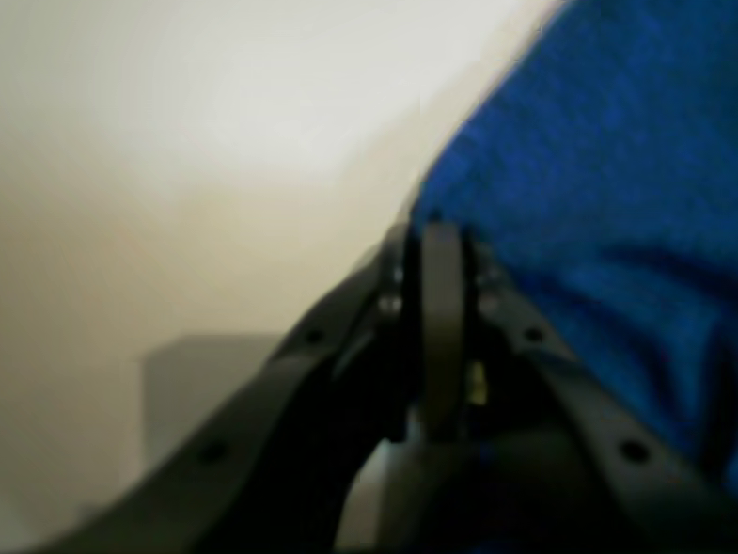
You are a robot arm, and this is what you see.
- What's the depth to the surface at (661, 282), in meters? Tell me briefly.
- The estimated depth of the surface at (661, 282) from the camera is 0.113 meters.
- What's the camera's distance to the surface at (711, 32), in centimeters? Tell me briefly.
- The surface at (711, 32) lies at roughly 11.2 centimeters from the camera.
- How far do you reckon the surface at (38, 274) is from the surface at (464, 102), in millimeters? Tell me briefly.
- Going straight from the surface at (38, 274) to the surface at (464, 102) covers 108 millimeters.
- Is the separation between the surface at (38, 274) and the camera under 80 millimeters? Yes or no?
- no
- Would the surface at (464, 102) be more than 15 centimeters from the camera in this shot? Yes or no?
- no
